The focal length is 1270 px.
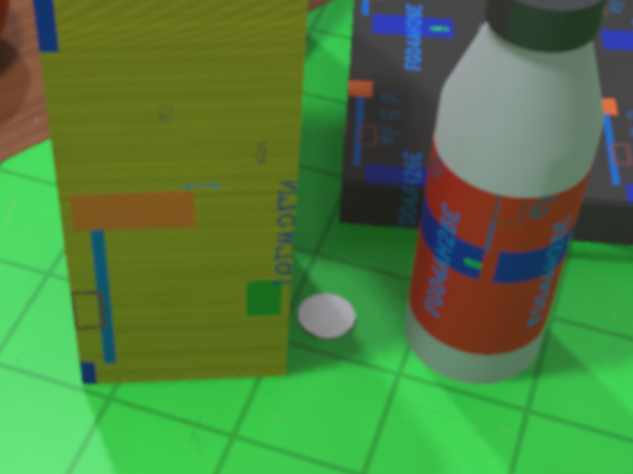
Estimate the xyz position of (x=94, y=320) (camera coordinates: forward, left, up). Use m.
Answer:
(0.381, 0.067, -0.025)

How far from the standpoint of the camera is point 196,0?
303mm

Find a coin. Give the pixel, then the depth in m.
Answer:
(326, 316), 0.427 m

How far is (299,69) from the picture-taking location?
1.054 feet

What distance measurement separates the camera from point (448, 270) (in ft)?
1.26

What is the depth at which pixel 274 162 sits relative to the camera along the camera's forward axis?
34.3 cm

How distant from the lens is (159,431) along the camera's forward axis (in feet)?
1.29

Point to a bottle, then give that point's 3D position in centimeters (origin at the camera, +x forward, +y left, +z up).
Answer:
[509,167], at (34.7, -5.2, 1.9)

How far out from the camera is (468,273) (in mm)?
379

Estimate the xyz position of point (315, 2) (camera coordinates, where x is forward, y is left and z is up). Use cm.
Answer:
(55.7, 0.1, 10.2)

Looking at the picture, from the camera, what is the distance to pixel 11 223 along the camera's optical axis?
1.486 ft

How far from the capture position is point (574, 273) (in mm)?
451
